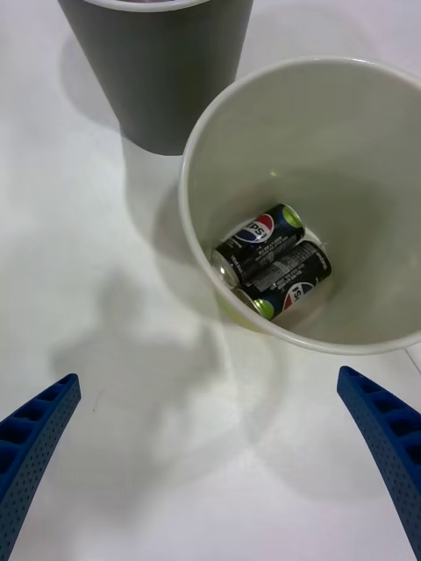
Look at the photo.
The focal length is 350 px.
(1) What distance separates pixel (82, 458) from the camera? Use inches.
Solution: Looks like 15.1 inches.
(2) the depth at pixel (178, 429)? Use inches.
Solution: Roughly 15.6 inches from the viewpoint.
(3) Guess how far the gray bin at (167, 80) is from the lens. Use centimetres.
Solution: It's 33.1 centimetres away.
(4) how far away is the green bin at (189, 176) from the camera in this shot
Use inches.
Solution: 8.7 inches or so.
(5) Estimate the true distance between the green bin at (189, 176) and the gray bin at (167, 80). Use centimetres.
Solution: Around 17.0 centimetres.
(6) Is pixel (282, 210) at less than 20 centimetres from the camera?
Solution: no
